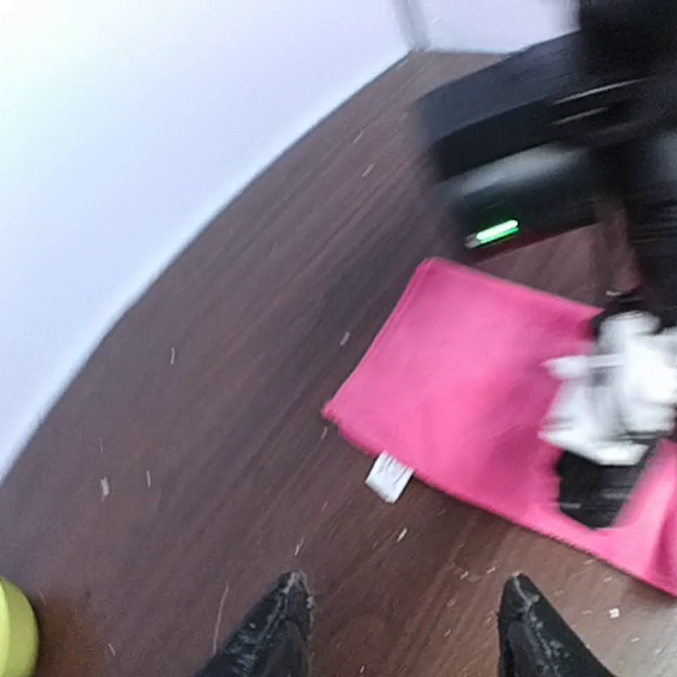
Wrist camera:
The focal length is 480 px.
Would the test x < width / 2 evaluate to true for the pink towel at pixel <452, 388>? Answer: No.
To blur out the part of the pink towel at pixel <452, 388> for privacy, which half of the image should I blur, left or right? Answer: Right.
